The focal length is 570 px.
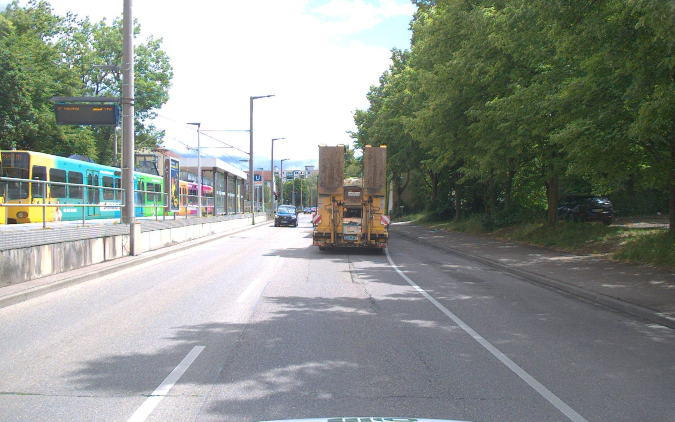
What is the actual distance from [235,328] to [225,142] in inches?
1509

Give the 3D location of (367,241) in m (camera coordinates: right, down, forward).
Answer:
(0.81, 1.04, 18.35)

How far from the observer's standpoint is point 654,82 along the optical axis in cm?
1041

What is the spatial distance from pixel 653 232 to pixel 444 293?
8.37m

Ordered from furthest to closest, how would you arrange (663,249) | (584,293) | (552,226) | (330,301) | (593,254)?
(552,226) > (593,254) > (663,249) > (584,293) > (330,301)

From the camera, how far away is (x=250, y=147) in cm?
4421

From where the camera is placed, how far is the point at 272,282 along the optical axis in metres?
11.6

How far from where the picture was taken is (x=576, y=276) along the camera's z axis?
1229cm

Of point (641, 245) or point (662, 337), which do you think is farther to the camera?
point (641, 245)

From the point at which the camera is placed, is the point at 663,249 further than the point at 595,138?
Yes

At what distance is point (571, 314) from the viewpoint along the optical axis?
8.61 m

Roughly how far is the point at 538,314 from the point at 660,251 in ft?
23.5

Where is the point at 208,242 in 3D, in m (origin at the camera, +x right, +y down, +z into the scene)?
(-5.44, 1.36, 22.97)

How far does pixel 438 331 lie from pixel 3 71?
2877 centimetres

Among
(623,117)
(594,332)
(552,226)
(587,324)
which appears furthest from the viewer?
(552,226)

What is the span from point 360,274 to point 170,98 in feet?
133

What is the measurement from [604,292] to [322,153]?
1013 cm

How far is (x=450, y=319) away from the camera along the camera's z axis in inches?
315

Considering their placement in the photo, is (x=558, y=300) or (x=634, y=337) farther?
(x=558, y=300)

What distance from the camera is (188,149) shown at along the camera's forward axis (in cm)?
4390

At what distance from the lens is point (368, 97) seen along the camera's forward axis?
154 ft

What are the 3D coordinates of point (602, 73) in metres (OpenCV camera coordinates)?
(5.64, -2.77, 12.33)

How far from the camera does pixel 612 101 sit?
12.1m
